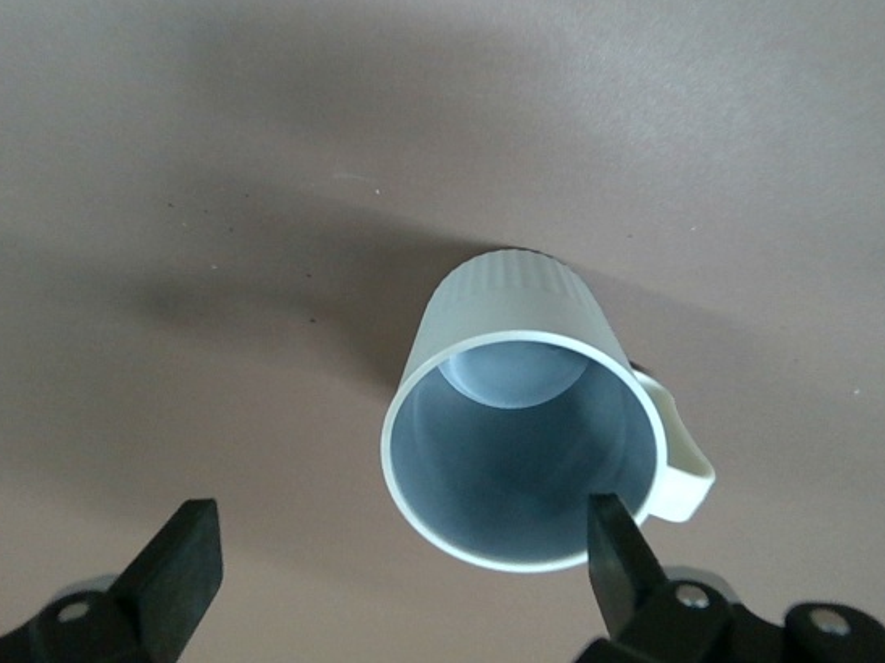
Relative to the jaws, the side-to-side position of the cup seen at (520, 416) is 44 mm right.
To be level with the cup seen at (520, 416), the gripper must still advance 112 mm.
